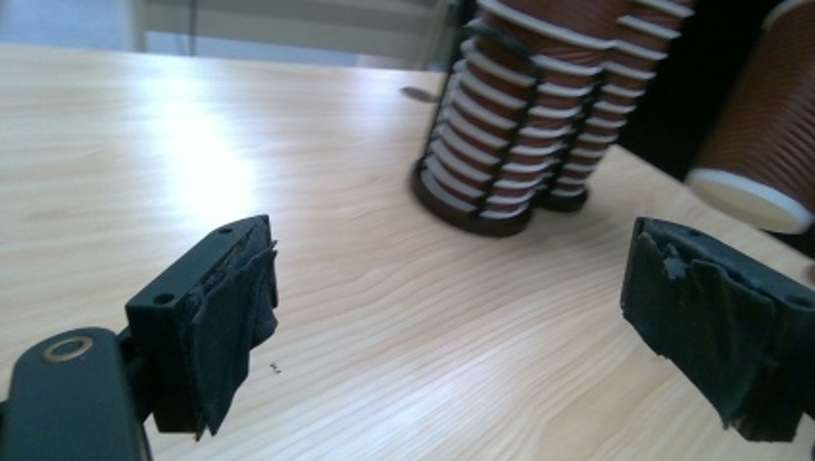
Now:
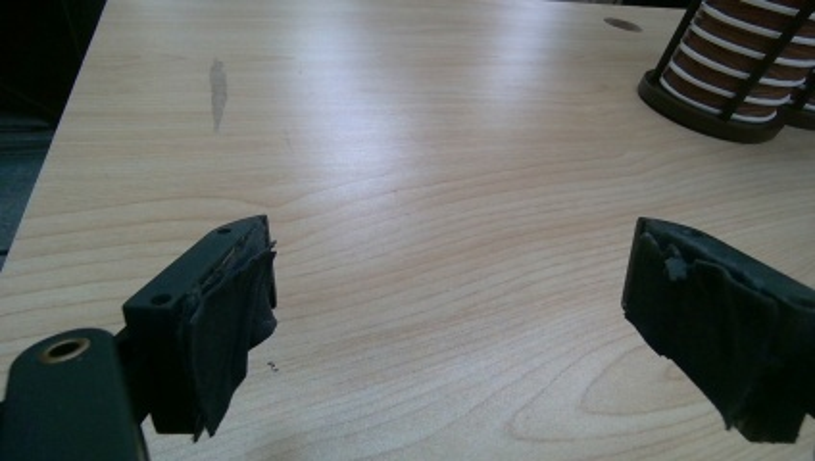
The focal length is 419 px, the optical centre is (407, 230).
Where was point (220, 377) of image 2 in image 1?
on the gripper
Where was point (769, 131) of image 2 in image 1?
[519, 224]
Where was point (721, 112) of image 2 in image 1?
[475, 209]
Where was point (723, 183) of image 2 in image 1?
[466, 297]
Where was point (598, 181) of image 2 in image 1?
[321, 322]
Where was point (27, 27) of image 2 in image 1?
out of view
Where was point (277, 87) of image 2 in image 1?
out of view
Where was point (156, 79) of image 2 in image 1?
out of view
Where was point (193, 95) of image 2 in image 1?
out of view
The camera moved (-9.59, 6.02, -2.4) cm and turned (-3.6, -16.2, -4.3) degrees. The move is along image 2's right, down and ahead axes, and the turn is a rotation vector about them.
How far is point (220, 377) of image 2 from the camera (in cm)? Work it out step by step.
Match in image 1: it moves with the camera, so can't triangulate
Estimated depth ~ 7.3 cm
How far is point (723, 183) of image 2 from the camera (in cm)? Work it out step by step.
Match in image 1: (466, 297)
Lens distortion: small
Without the rotation = (466, 297) rotated by (3.6, 16.2, 4.3) degrees = (589, 284)
Parallax in x = 589 - 723 = -134 px
Pixels from centre = 589 - 407 = 182 px
Depth = (focal length * move right - pixels from centre * move ahead) / parallax = (419 * (-9.59) - 182 * (-2.4)) / (-134) = (-4018.21 - (-436.8)) / (-134) = -3581.41 / (-134) = 26.7 cm
